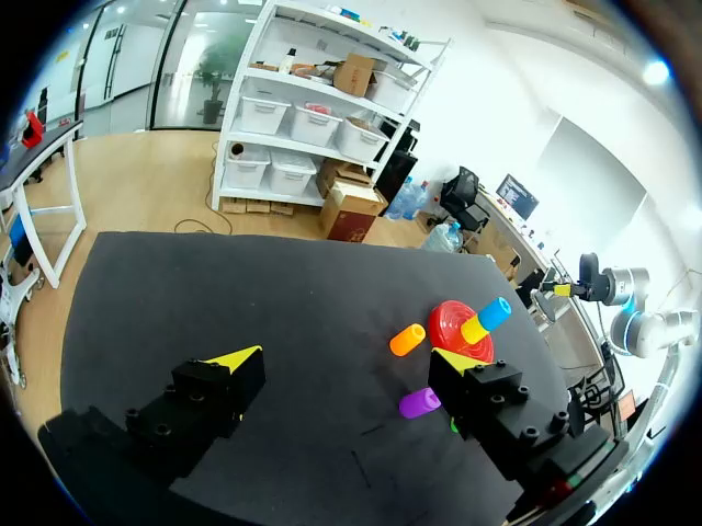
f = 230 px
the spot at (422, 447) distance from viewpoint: 0.233 m
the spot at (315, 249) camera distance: 0.406 m
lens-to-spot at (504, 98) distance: 1.760 m
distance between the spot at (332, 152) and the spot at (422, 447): 1.539 m
